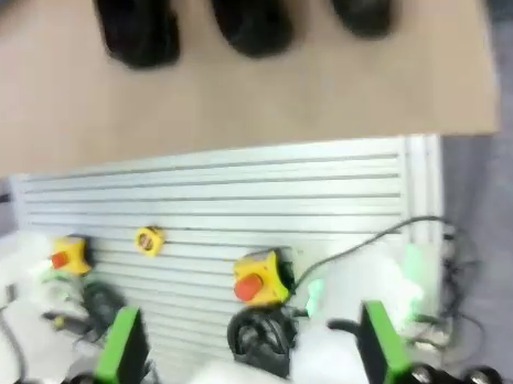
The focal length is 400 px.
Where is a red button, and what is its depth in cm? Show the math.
Pixel: (247, 287)
Edges: (238, 297), (259, 276)
Size in the image = √((259 − 238)² + (297 − 276)²) = 30 px
Physical size ≈ 4.9 cm
Distance = focal length × physical size ÷ size in the image = 400 × 4.9 ÷ 30 = 65.3 cm
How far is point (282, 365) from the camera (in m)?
0.72
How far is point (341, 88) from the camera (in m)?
0.44
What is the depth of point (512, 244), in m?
1.17
